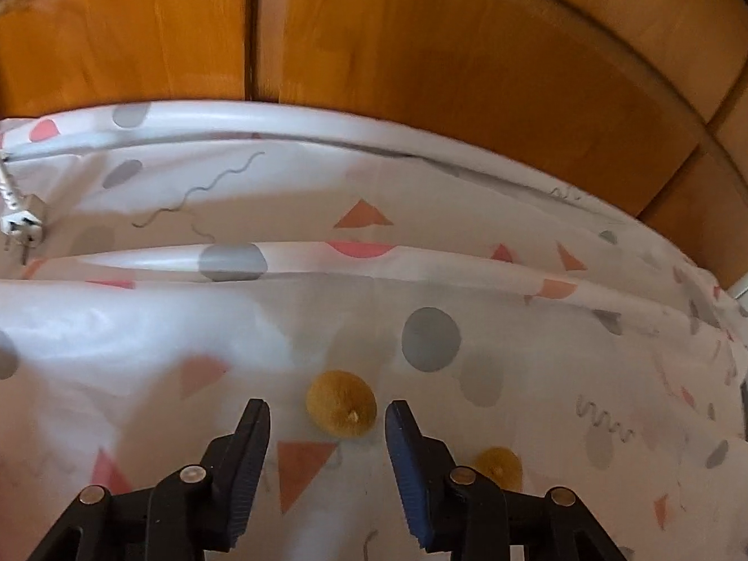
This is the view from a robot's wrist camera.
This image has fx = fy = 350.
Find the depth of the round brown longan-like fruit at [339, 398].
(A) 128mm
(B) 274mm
(A) 128mm

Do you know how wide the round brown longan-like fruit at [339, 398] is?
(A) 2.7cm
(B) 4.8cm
(A) 2.7cm

